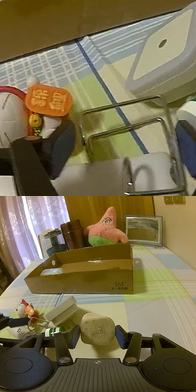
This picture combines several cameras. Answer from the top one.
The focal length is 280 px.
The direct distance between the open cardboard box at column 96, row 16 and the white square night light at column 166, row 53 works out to 10.8 cm.
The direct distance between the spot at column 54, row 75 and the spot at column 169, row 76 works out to 11.8 cm.
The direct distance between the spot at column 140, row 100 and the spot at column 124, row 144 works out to 3.4 cm.
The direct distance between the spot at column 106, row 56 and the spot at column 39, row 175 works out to 17.5 cm.
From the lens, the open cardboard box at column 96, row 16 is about 24.8 cm away.
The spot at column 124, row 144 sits 18.2 cm from the camera.
